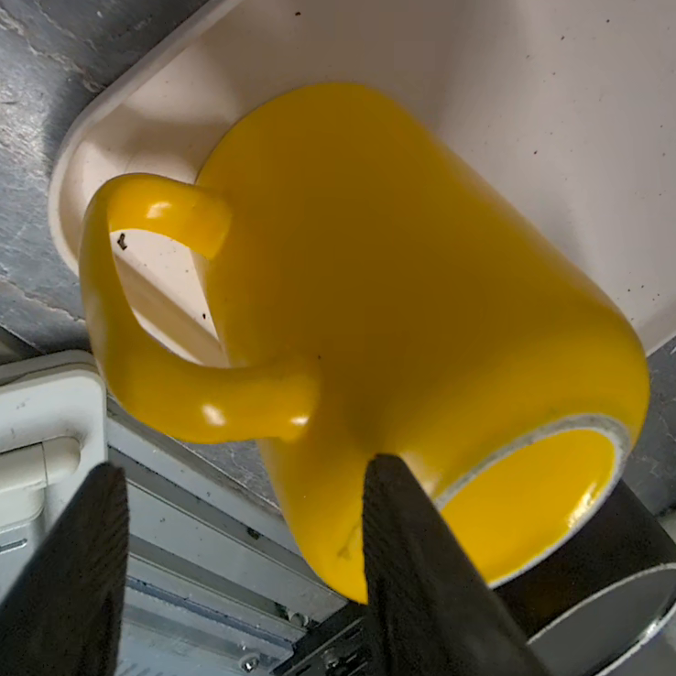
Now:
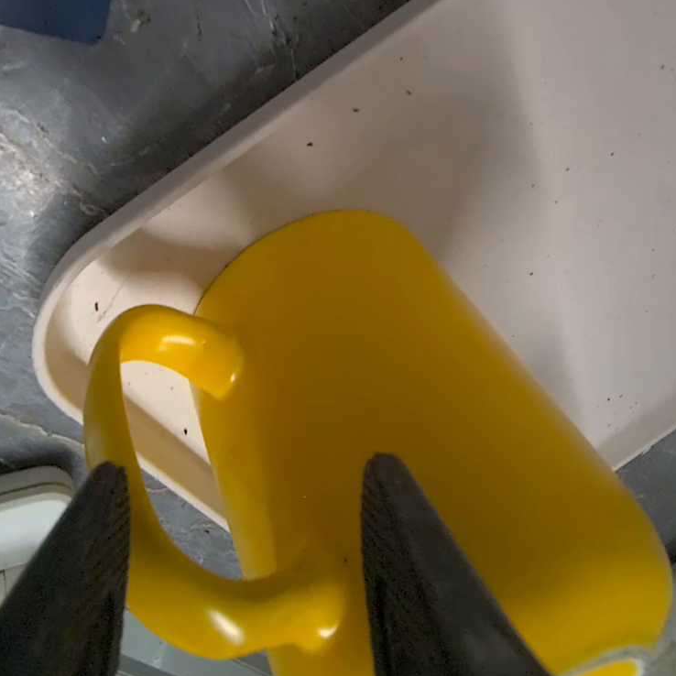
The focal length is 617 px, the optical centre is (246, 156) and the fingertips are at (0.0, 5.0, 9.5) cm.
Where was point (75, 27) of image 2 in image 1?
out of view
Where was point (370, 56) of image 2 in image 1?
out of view
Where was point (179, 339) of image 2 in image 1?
[169, 205]
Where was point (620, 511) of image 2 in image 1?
[600, 299]
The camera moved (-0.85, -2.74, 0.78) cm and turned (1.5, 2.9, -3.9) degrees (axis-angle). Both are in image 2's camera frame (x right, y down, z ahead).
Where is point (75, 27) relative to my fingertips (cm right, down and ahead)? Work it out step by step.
In image 1: out of view, so can't triangulate
Depth ≈ 10.8 cm
Right of the camera ≈ -3.0 cm
Down from the camera ≈ -2.1 cm
Offset = (right, down, depth) - fingertips = (-3.0, -2.1, 10.8) - (0.0, 5.0, 9.5) = (-3.0, -7.1, 1.3) cm
Would the fingertips close on that exact spot? no
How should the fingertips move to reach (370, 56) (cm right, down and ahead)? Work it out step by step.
In image 1: out of view, so can't triangulate
Depth ≈ 13.8 cm
Right of the camera = (x - centre x) × depth / focal length = (370 - 246) × 13.8 / 617 = 2.8 cm
Down from the camera = (y - centre y) × depth / focal length = (56 - 156) × 13.8 / 617 = -2.2 cm
Offset = (right, down, depth) - fingertips = (2.8, -2.2, 13.8) - (0.0, 5.0, 9.5) = (2.8, -7.2, 4.3) cm
Would the fingertips close on that exact spot? no
